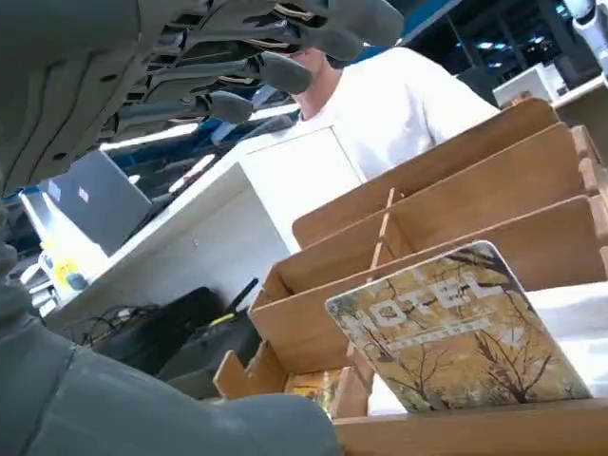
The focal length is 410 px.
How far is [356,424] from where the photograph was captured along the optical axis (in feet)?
0.473

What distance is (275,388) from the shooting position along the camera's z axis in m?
0.259

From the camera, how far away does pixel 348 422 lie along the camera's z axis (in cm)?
14.7

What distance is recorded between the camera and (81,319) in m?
1.121

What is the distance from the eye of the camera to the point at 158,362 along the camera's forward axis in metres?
0.754
